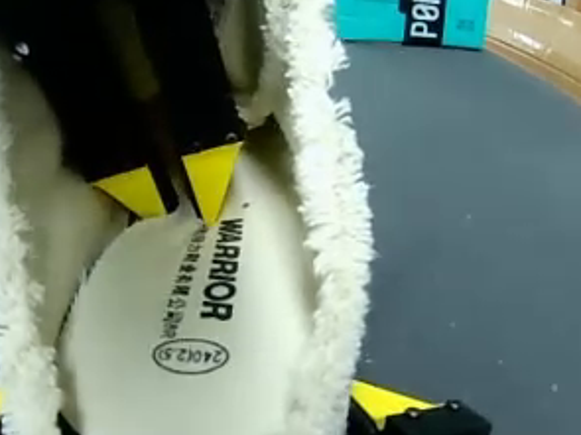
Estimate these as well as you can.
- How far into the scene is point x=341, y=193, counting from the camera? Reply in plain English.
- Seen from the camera, point x=341, y=193 lies at a depth of 0.085 meters.
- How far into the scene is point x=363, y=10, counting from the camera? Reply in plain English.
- Seen from the camera, point x=363, y=10 lies at a depth of 0.420 meters.
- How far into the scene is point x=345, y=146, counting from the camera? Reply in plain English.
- Seen from the camera, point x=345, y=146 lies at a depth of 0.092 meters.
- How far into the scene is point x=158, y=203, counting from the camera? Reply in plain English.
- Seen from the camera, point x=158, y=203 lies at a depth of 0.134 meters.
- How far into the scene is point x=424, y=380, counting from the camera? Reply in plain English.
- Seen from the camera, point x=424, y=380 lies at a depth of 0.121 meters.
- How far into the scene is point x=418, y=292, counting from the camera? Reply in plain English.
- Seen from the camera, point x=418, y=292 lies at a depth of 0.150 meters.
